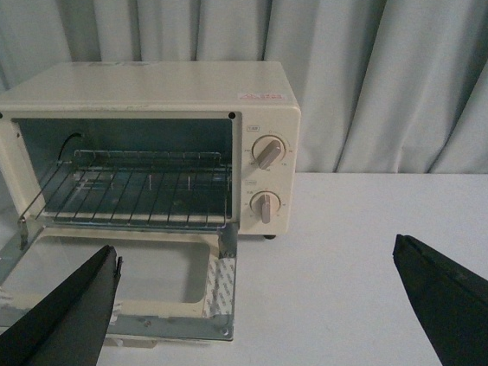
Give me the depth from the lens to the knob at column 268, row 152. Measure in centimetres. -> 37.2 centimetres.
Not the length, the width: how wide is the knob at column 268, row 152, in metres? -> 0.035 metres.
